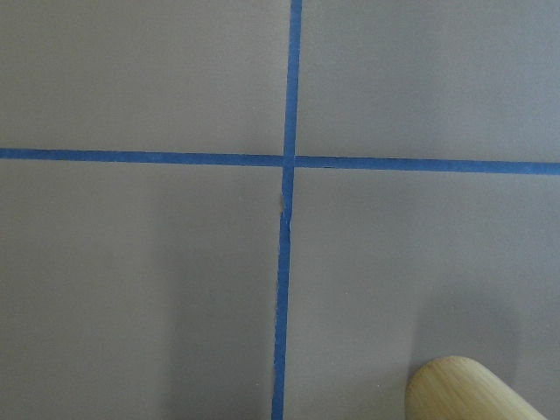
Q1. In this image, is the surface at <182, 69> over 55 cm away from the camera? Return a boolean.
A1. False

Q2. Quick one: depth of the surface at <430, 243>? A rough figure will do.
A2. 34 cm.

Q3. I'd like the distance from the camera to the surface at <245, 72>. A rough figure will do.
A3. 36 cm.

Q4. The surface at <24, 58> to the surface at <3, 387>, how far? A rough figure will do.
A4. 31 cm.

